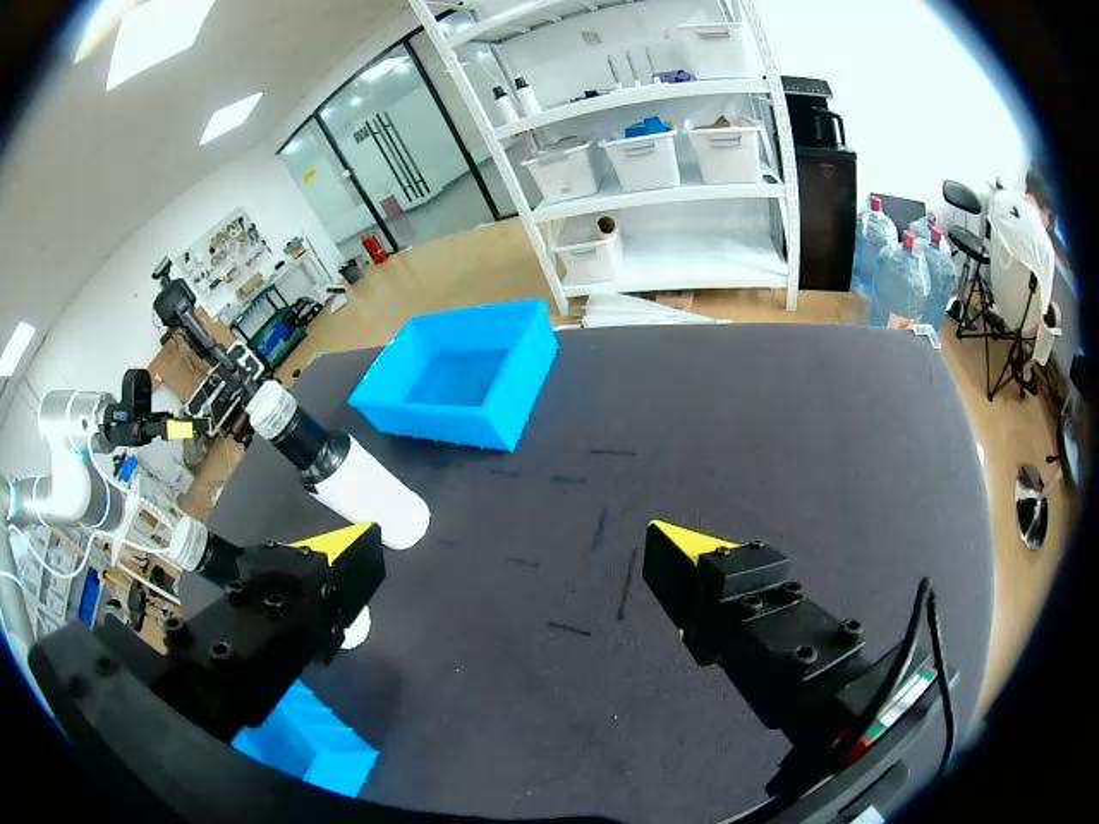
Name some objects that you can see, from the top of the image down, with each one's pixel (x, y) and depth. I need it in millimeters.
- white bottle: [529, 103]; 1076 mm
- white storage bin: [725, 155]; 911 mm
- white storage bin: [644, 162]; 1065 mm
- white storage bin: [567, 172]; 1253 mm
- white metal shelf: [612, 198]; 1232 mm
- white storage bin: [588, 254]; 1489 mm
- white metal shelf: [747, 260]; 1344 mm
- blue plastic bin: [474, 376]; 471 mm
- white bottle: [335, 469]; 255 mm

